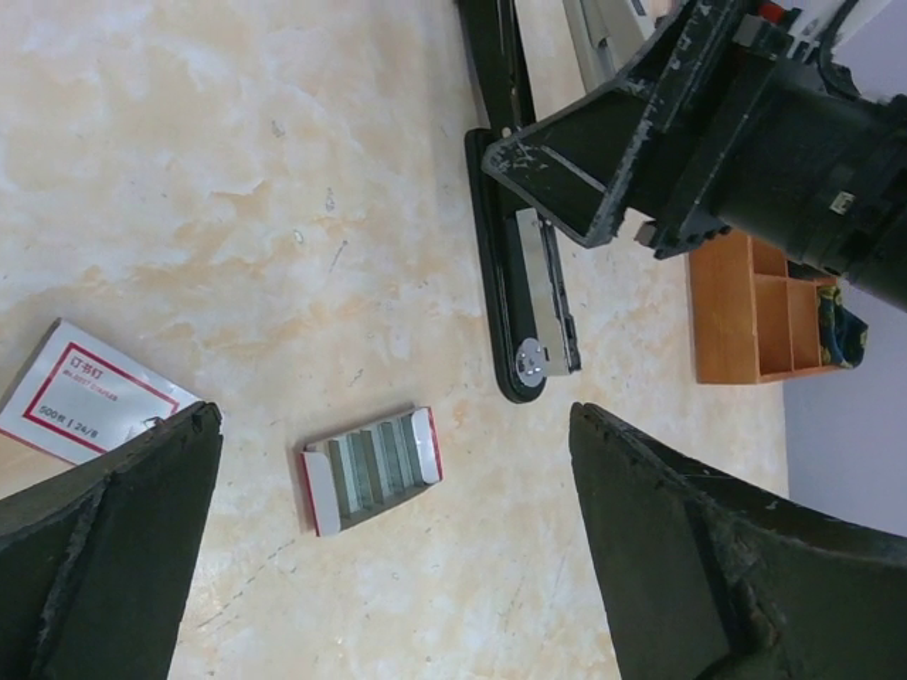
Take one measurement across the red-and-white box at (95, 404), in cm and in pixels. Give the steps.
Real size ≈ 3.7 cm
Opposite edges: (65, 457), (124, 355)
Apparent size = √((124 − 65)² + (457 − 355)²) = 118 px
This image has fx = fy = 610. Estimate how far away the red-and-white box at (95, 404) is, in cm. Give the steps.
Distance = focal length × real size / apparent size = 610 × 3.7 / 118 = 19.1 cm
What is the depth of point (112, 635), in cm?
9.2
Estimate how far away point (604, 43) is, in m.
0.418
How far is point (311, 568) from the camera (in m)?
0.263
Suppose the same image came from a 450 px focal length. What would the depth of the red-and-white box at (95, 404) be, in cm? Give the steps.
Distance = focal length × real size / apparent size = 450 × 3.7 / 118 = 14.1 cm
